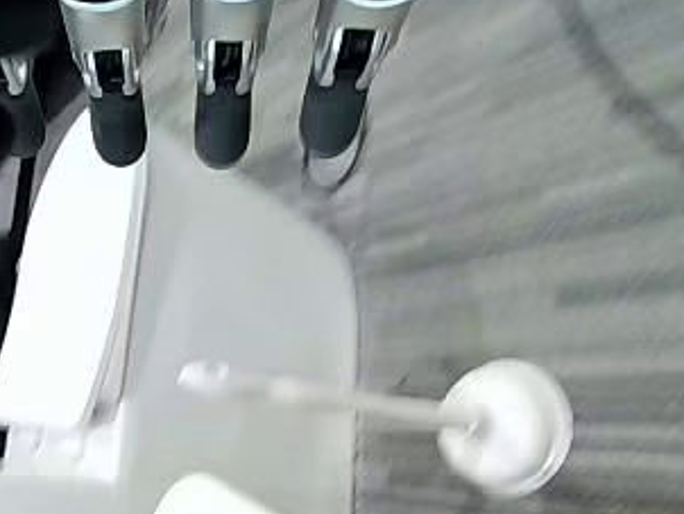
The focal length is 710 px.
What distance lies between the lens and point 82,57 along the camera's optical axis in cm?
14.9

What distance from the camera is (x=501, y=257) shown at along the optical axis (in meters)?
0.858

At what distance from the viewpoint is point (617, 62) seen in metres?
0.834

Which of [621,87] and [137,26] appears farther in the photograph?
[621,87]

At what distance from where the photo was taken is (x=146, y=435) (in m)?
0.762

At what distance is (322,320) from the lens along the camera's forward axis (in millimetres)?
1009

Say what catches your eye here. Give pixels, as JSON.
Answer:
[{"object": "white toilet brush", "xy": [467, 415]}]

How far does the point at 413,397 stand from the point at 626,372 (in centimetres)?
22.9

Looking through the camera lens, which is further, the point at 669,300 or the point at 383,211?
the point at 383,211

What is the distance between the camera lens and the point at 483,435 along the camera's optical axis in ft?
2.626

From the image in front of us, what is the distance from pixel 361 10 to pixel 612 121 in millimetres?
724

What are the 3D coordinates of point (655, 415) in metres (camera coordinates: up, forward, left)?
(-0.144, 0.711, -0.269)

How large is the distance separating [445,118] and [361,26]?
82.9cm

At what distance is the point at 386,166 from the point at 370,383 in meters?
0.294

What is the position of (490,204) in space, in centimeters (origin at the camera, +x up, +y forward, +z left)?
(5.6, 88.6, -15.9)

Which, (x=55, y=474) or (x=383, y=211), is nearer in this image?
(x=55, y=474)

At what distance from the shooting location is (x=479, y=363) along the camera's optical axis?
2.750ft

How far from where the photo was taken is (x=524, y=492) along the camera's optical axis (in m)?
0.764
